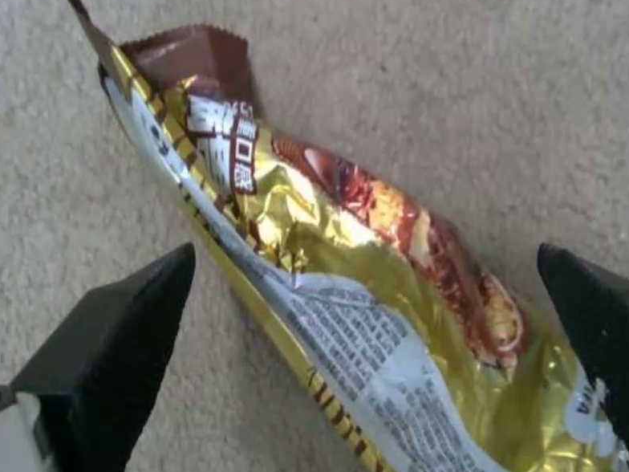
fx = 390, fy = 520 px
Query: How far off is the gold wrapper at (346, 284) from the point at (181, 228) (cm)?
Result: My estimate is 6.3 cm.
Query: Compute the depth of the gold wrapper at (346, 284) in camera coordinates. (Unit: cm)
Result: That's 11.3 cm.
Query: Let me check the distance from the point at (230, 405) to the point at (304, 75). (Unit: cm)
Result: Roughly 9.0 cm.
Query: Distance from camera to the point at (230, 405): does it exceed 20 cm?
Result: no
